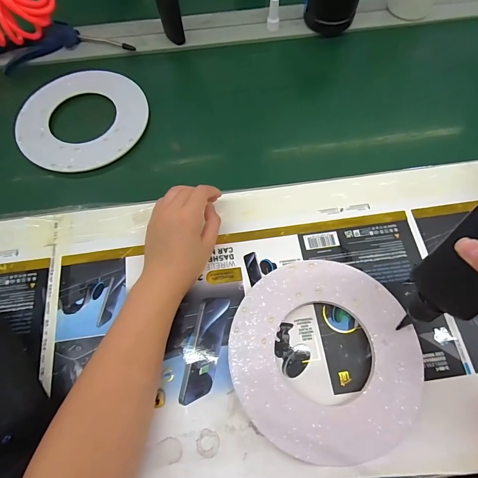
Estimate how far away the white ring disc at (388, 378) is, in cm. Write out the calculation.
Opposite edges: (324, 260), (324, 465)
Real size: about 21.8 cm
Size in the image = 465 - 260 = 205 px
Focal length: about 310 px
Depth = focal length * real size / size in the image = 310 * 21.8 / 205 = 33.0 cm
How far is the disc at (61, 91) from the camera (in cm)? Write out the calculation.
Opposite edges: (15, 121), (148, 121)
Real size: about 20.1 cm
Size in the image = 148 - 15 = 133 px
Depth = focal length * real size / size in the image = 310 * 20.1 / 133 = 46.8 cm
